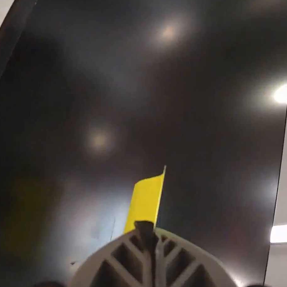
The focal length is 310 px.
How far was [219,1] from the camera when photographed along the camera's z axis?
0.354 meters

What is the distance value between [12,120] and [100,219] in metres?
0.098

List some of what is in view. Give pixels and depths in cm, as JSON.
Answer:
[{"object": "sticky note", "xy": [146, 202], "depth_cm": 15.6}, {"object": "monitor", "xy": [146, 41], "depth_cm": 28.1}]

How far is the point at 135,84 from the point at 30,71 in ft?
0.301

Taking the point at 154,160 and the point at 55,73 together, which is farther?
the point at 154,160

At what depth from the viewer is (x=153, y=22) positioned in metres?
0.290

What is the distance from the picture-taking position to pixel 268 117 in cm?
39.0

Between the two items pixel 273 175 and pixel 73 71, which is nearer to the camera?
pixel 73 71

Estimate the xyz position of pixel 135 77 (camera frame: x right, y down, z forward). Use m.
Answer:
(-0.007, -0.059, 0.270)

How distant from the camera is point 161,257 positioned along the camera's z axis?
0.093m

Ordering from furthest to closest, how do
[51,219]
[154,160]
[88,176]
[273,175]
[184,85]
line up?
[273,175] → [184,85] → [154,160] → [88,176] → [51,219]

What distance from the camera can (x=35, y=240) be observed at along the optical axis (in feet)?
0.671

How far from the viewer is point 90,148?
0.237m

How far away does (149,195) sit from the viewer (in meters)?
0.159

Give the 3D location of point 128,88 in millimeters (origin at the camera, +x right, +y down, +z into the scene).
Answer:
(-13, -49, 264)

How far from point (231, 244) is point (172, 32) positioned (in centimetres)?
23.2

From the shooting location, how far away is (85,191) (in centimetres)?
23.1

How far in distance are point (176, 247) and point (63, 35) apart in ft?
0.638
